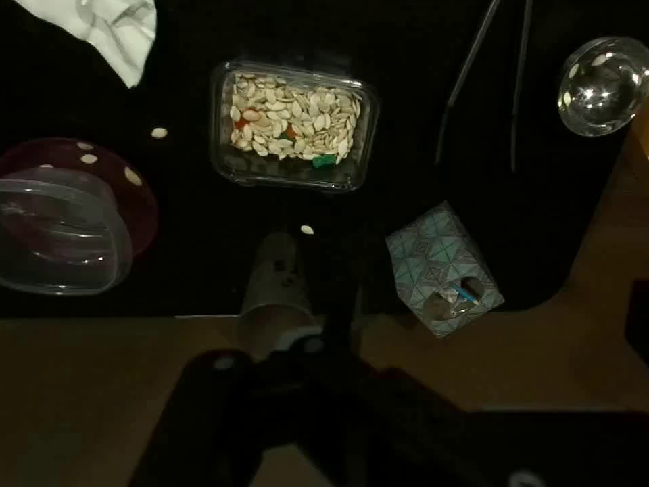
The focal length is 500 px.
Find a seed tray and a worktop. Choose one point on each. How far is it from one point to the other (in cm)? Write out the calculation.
Seed tray: at (271, 174), depth ≈ 61.5 cm
Worktop: at (199, 237), depth ≈ 70.2 cm
Difference across the image ≈ 14.5 cm
Depth difference = 70.2 − 61.5 = 8.7 cm
Distance = √(difference across the image² + depth difference²) = √(14.5² + 8.7²) = 16.9 cm
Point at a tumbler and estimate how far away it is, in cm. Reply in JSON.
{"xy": [274, 281], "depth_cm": 61.0}
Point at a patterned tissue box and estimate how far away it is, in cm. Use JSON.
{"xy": [436, 260], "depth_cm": 66.6}
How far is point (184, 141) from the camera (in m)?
0.620
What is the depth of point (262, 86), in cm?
56.6
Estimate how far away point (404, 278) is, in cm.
67.6
